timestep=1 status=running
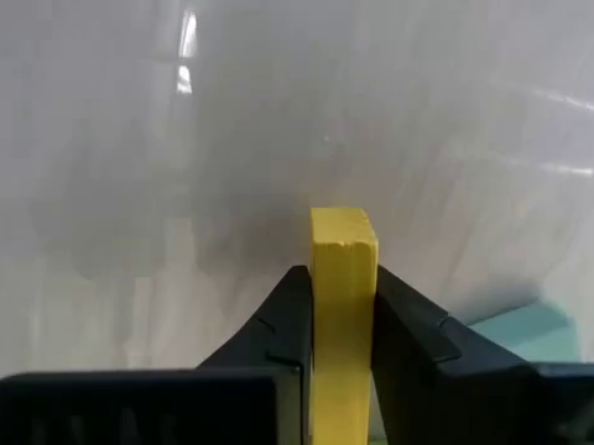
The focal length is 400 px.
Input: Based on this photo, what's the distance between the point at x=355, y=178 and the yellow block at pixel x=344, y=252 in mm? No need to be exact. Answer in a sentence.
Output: It's about 44 millimetres.
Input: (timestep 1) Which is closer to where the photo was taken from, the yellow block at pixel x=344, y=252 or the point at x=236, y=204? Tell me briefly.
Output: Looks like the yellow block at pixel x=344, y=252.
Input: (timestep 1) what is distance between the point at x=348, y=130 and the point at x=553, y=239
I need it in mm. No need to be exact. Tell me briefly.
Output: 83 millimetres or so.
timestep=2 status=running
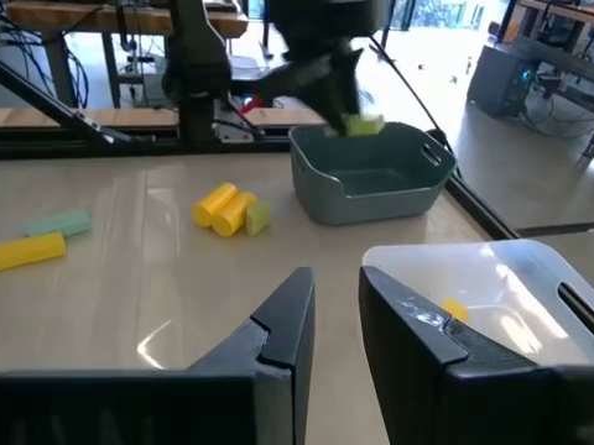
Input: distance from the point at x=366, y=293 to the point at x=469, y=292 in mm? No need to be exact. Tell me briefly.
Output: Somewhere around 357 millimetres.
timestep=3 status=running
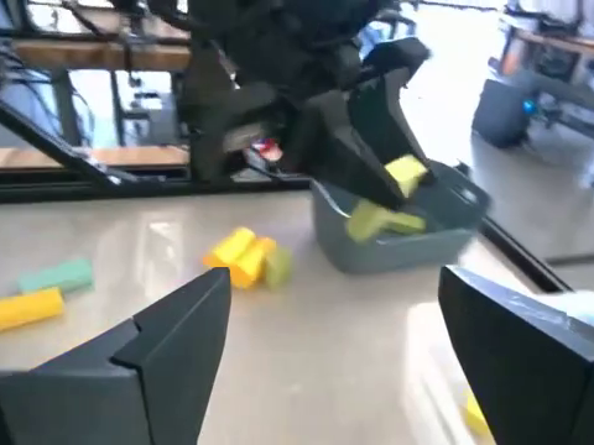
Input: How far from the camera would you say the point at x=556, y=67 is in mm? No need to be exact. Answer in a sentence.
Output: It's 3132 millimetres away.
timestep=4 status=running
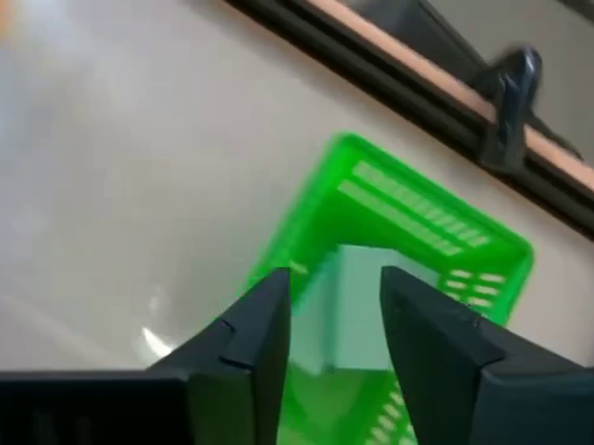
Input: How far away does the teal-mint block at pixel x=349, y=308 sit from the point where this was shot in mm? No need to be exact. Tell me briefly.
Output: 214 millimetres.
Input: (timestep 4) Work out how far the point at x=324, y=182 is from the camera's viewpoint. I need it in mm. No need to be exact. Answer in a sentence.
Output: It's 199 millimetres away.
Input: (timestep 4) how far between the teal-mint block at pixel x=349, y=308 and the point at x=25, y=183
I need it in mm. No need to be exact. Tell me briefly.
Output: Approximately 192 millimetres.
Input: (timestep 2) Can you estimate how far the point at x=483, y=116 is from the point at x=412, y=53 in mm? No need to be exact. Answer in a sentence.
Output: It comes to 1258 millimetres.
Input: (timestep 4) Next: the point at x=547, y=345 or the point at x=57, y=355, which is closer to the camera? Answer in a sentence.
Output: That's the point at x=57, y=355.
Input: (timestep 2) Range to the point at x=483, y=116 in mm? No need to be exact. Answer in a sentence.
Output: The depth is 3137 millimetres.
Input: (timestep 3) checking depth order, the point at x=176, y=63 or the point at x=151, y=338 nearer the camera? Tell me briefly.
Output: the point at x=151, y=338
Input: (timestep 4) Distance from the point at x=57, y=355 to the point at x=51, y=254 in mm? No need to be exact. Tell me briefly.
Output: About 55 millimetres, straight-line.
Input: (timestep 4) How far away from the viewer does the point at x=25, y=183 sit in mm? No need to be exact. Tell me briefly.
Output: Looks like 226 millimetres.
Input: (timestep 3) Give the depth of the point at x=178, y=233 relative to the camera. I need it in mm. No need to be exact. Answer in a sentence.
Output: The camera is 496 millimetres from the point at x=178, y=233.
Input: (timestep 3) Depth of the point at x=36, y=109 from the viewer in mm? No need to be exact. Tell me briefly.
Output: Estimated at 1470 millimetres.
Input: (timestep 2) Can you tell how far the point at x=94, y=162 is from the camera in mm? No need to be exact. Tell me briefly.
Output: Somewhere near 578 millimetres.
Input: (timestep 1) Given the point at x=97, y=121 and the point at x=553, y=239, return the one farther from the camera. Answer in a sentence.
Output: The point at x=553, y=239 is more distant.
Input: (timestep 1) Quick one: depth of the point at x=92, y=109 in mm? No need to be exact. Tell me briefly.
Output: About 107 millimetres.
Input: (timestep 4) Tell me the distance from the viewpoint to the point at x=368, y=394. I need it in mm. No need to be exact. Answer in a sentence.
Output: The depth is 233 millimetres.
